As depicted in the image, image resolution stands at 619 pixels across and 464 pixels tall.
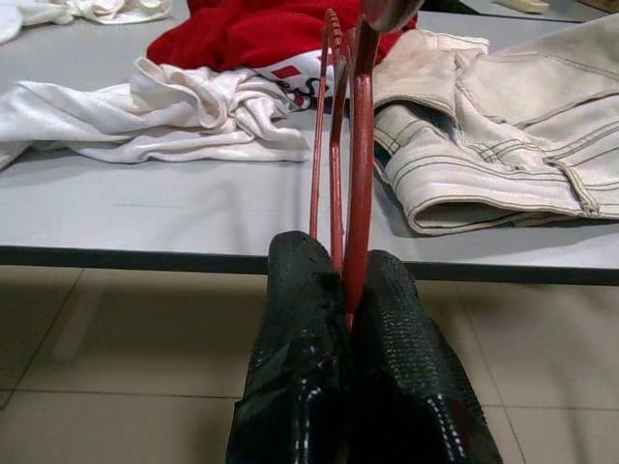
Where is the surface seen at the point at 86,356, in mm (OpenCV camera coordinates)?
(-499, 291, 900)

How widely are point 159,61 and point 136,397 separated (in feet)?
2.44

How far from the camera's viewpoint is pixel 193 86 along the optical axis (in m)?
0.29

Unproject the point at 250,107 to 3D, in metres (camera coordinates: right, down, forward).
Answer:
(-0.044, -0.098, 0.318)

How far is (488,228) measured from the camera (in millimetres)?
250

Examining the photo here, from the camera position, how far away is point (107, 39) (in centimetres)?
50.2

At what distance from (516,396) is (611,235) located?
2.610 feet

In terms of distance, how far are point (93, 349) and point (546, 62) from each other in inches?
39.65

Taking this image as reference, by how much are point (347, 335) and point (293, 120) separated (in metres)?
0.31

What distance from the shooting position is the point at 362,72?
0.220 ft

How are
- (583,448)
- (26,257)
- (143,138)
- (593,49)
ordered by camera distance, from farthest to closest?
(583,448) → (593,49) → (143,138) → (26,257)

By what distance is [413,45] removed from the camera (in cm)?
47.4

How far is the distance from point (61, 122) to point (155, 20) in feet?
1.29

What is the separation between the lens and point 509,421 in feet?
2.80

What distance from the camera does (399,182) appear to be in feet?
0.78

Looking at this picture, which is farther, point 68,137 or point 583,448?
point 583,448

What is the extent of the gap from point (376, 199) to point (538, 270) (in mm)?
108

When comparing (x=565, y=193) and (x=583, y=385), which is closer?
(x=565, y=193)

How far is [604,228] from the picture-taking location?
0.851 feet

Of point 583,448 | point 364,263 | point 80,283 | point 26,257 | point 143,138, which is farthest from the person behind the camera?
point 80,283

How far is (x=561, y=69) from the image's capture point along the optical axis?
0.39m

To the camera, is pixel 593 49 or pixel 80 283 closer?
pixel 593 49

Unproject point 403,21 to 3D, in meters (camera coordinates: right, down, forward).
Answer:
(0.015, -0.031, 0.057)
